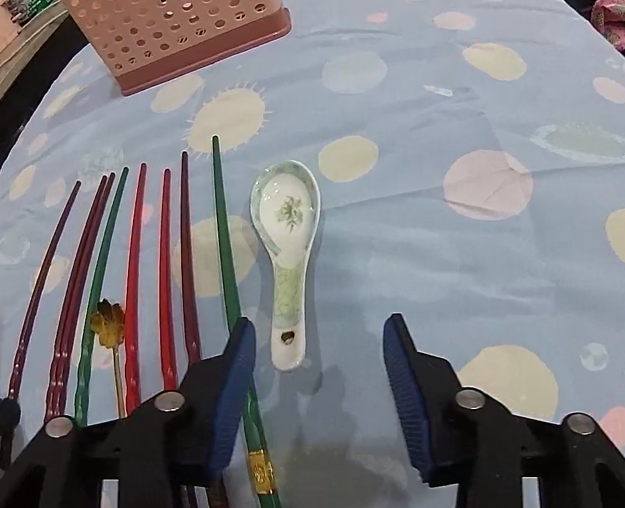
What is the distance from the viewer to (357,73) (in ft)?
0.813

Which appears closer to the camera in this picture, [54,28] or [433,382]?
[433,382]

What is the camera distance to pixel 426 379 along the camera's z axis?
8.5cm

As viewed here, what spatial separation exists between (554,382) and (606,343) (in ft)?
0.104

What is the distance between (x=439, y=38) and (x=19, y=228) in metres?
0.402

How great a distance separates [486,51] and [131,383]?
314mm

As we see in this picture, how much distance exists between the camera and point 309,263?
0.189 m

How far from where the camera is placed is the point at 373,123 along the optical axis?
22.1cm

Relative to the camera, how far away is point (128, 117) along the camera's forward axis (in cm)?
30.8

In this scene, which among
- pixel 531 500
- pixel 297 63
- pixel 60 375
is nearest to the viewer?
pixel 531 500

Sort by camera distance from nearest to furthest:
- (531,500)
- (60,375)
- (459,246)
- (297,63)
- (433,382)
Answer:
1. (433,382)
2. (531,500)
3. (459,246)
4. (60,375)
5. (297,63)

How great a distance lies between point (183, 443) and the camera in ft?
0.227

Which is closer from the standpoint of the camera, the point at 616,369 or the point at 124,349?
the point at 616,369

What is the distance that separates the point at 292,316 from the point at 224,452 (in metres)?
0.076

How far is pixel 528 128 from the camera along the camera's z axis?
0.191 m

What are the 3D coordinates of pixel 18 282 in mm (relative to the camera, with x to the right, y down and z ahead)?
(-242, 27, 247)

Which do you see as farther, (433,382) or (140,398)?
(140,398)

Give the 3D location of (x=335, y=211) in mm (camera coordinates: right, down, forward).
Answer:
(12, -22, 199)

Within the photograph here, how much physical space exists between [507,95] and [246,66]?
20.7 centimetres

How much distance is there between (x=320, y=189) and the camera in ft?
0.683

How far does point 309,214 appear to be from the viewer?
0.650ft

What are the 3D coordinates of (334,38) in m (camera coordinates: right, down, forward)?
(0.018, -0.177, 0.279)

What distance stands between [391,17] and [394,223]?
0.212 metres
